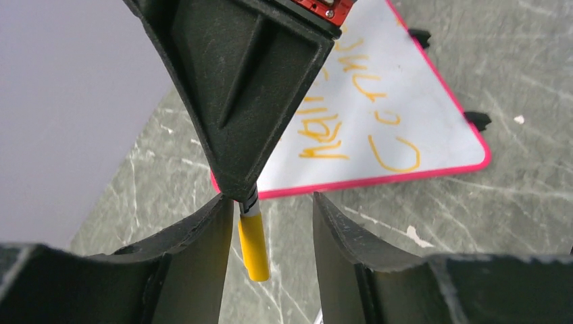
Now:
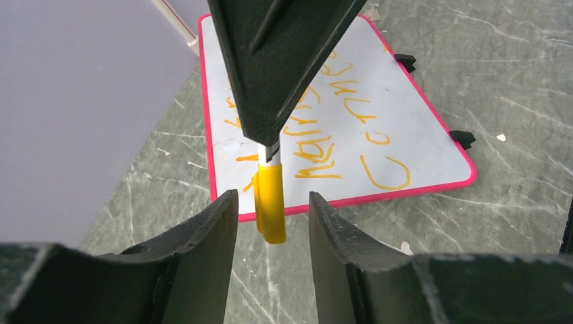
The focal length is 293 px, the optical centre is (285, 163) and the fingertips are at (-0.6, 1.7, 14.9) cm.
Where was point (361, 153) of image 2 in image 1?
[369, 133]
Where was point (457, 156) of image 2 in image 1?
[470, 139]
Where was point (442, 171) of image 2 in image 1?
[454, 154]
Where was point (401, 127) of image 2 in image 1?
[412, 106]
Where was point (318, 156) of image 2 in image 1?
[324, 136]
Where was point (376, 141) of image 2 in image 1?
[386, 121]
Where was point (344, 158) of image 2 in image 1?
[352, 138]
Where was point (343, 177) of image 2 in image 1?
[350, 158]
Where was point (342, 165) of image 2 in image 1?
[349, 144]
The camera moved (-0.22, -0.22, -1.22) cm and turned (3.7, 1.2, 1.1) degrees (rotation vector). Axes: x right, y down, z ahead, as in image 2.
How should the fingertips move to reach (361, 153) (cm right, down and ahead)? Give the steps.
Match in image 1: (369, 133)
Lens distortion: small
Without the rotation = (369, 133) rotated by (-3.7, -1.2, -1.1) degrees = (362, 151)
Parallax in y = 151 - 153 = -2 px, too small to triangulate
Depth: about 30.8 cm
Right of the camera = (x - centre x) * depth / focal length = (361 - 285) * 30.8 / 293 = 8.0 cm
Down from the camera = (y - centre y) * depth / focal length = (153 - 163) * 30.8 / 293 = -1.1 cm
Offset = (right, down, depth) - fingertips = (8.0, -1.1, 30.8) - (-0.6, 1.7, 14.9) = (8.6, -2.8, 15.9) cm
If I closed now, would that point be between the fingertips? no
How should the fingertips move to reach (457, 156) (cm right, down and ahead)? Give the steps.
Match in image 1: (470, 139)
Lens distortion: small
Without the rotation = (470, 139) rotated by (-3.7, -1.2, -1.1) degrees = (461, 155)
Parallax in x = 461 - 457 = 4 px, too small to triangulate
Depth: about 31.9 cm
Right of the camera: about 18.9 cm
Down from the camera: about -0.8 cm
Offset = (right, down, depth) - fingertips = (18.9, -0.8, 31.9) - (-0.6, 1.7, 14.9) = (19.5, -2.5, 17.0) cm
If I closed now, would that point be between the fingertips? no
